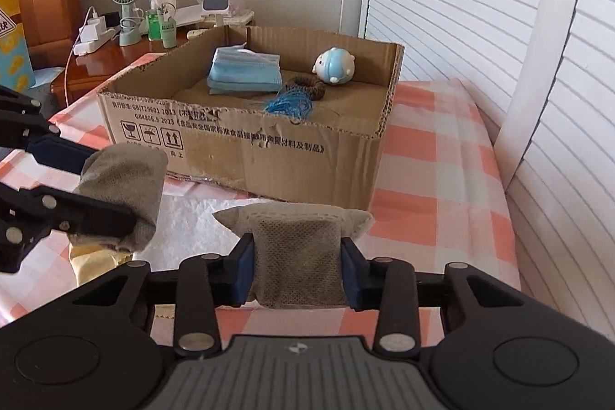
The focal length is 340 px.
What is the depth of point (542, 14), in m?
0.257
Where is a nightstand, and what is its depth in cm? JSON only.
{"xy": [95, 71], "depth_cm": 65.1}
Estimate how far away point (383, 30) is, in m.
0.821
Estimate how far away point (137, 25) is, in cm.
78.0
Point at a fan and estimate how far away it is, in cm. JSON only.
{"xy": [127, 7], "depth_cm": 73.7}
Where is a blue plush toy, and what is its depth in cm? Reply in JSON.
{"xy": [335, 66], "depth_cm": 39.8}
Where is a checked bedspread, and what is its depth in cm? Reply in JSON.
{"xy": [437, 171], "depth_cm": 31.1}
